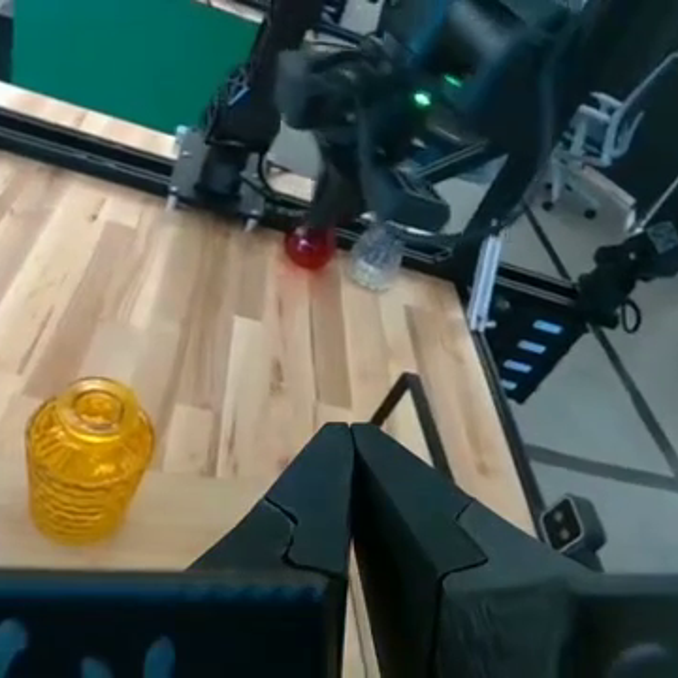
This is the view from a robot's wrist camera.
Input: Which vertical edge of the picture, right or left, is nearest to the amber vase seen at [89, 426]?
Output: left
Input: If the goal is to get the amber vase nearer the photo's vertical midline, should I tap its left or right side?
Output: left
